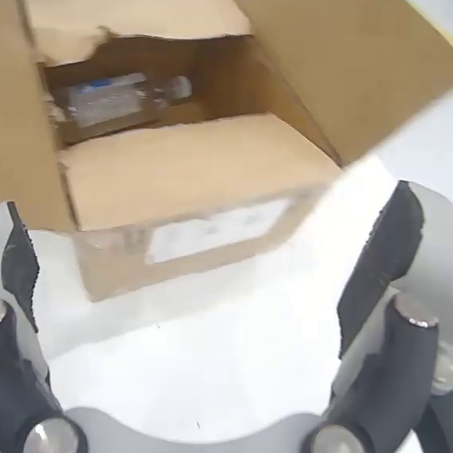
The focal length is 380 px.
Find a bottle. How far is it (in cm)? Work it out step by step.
Location: (106, 105)
Opposite edges: (64, 116), (190, 86)
Apparent size = √((190 - 64)² + (116 - 86)²) = 130 px
Real size ≈ 16.2 cm
Depth = focal length × real size / apparent size = 380 × 16.2 / 130 = 47.4 cm
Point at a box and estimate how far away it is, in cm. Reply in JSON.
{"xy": [303, 58], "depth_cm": 36.4}
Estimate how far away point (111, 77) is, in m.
0.451
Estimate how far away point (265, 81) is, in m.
0.405
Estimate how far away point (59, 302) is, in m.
0.394
